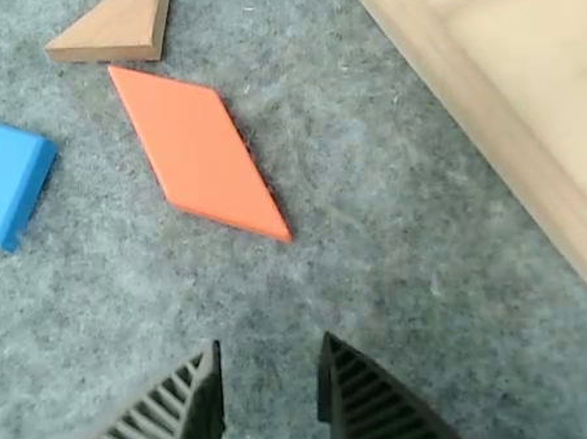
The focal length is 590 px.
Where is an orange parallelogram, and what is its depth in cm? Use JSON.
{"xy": [197, 149], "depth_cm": 16.8}
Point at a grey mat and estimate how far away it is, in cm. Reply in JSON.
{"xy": [411, 292], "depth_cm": 15.9}
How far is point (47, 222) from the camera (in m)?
0.174
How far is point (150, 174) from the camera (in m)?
0.175
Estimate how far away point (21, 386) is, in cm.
16.7
